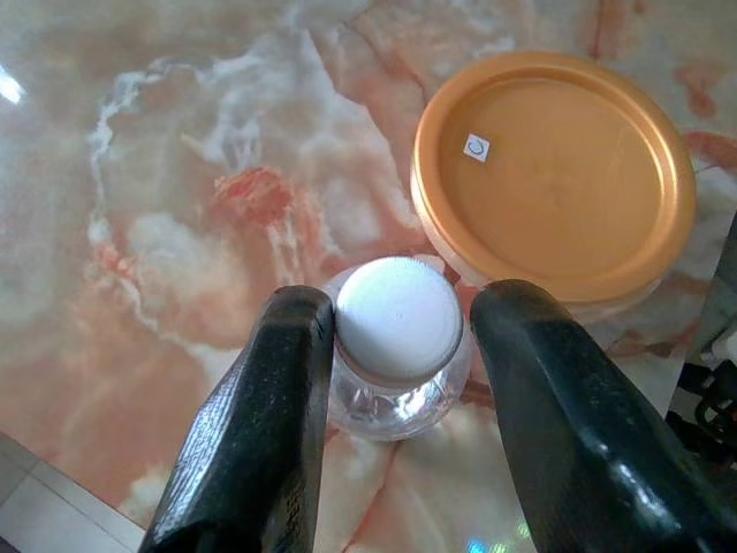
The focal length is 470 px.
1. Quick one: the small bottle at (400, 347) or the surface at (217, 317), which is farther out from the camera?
surface at (217, 317)
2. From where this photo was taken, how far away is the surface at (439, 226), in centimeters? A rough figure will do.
20
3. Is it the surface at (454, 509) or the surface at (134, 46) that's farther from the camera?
surface at (134, 46)
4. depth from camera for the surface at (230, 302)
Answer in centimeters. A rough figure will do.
24
